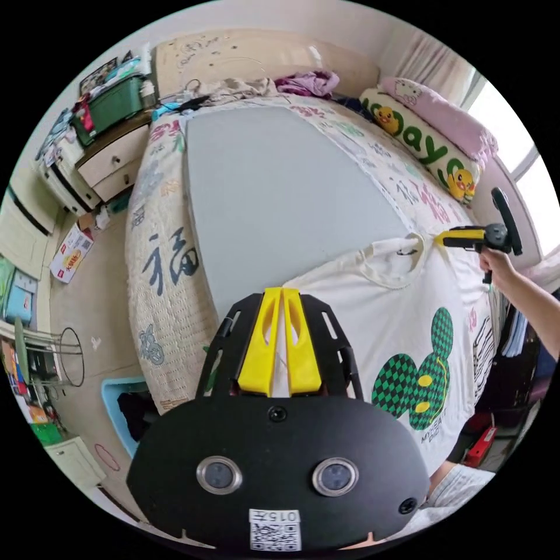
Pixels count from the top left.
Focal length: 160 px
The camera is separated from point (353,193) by 0.328 metres.
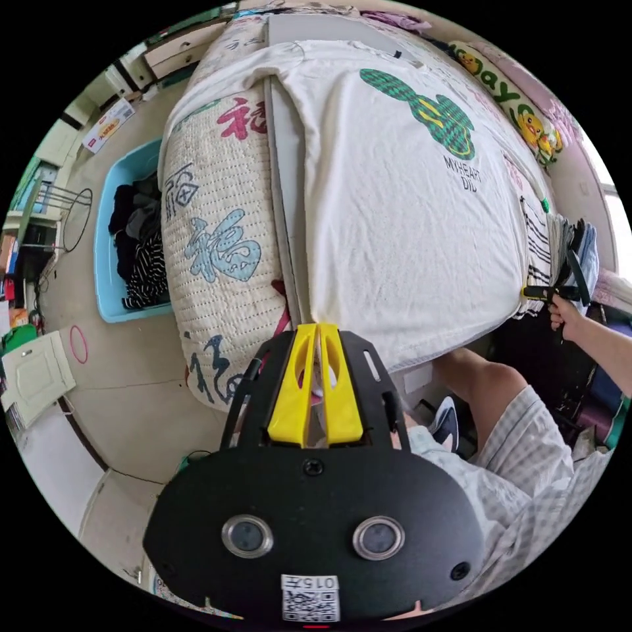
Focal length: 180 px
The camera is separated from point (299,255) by 0.161 metres.
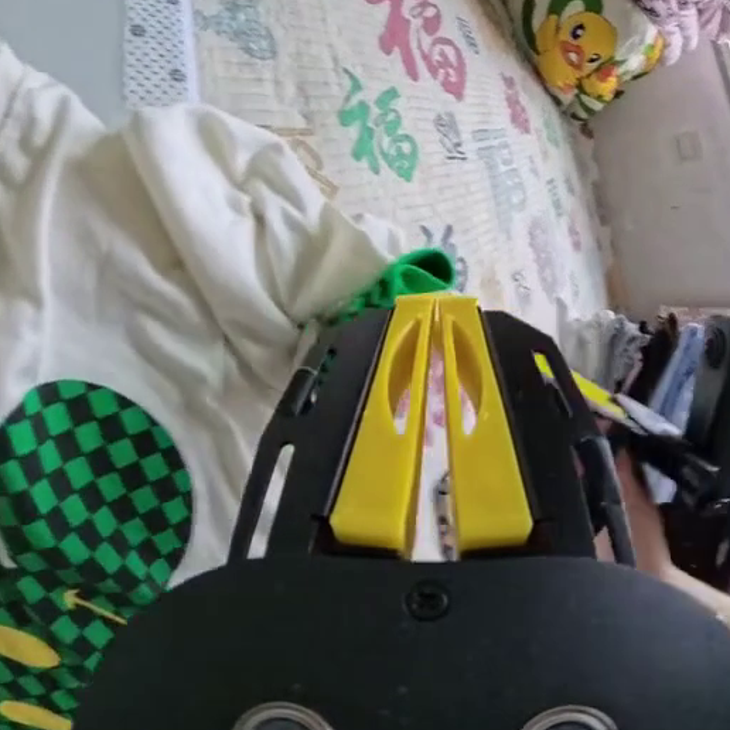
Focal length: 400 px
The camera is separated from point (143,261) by 0.189 metres.
